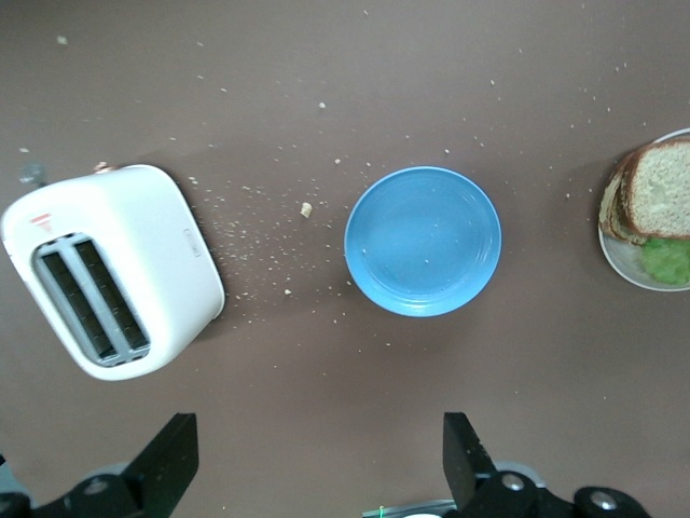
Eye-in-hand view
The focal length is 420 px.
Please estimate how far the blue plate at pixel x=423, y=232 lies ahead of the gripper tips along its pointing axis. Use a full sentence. The approach-axis offset between the TCP and the blue plate is 15.3 in.
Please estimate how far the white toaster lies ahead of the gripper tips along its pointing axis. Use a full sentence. The approach-axis offset between the TCP and the white toaster is 10.2 in.
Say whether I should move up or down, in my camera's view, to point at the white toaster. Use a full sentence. Pointing the TCP at the white toaster means moving it in the image up.
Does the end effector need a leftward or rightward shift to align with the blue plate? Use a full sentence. To line up with the blue plate, the gripper must shift right.
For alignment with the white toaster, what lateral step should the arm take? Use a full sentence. To be in line with the white toaster, the fingertips should slide 9.1 in to the left.
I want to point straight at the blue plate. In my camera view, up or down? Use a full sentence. To point straight at the blue plate, the robot's hand shifts in its camera picture up.
